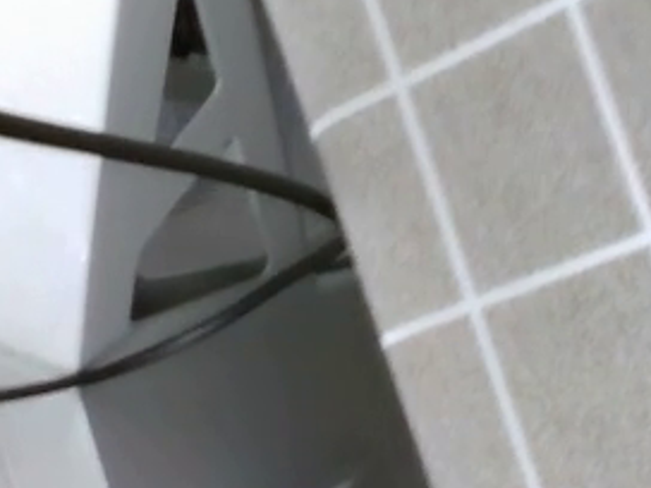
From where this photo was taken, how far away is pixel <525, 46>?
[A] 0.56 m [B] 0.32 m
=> B
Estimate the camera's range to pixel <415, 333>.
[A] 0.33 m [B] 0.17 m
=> A
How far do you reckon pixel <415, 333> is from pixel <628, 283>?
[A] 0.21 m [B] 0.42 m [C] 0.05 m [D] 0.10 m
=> C
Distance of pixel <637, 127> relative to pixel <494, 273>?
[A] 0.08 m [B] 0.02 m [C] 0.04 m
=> C
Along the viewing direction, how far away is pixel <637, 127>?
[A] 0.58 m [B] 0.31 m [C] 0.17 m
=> B
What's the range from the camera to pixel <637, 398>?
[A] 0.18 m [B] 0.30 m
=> B
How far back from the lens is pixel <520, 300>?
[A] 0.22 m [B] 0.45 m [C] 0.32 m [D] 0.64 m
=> C
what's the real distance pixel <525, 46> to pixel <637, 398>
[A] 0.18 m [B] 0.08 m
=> B
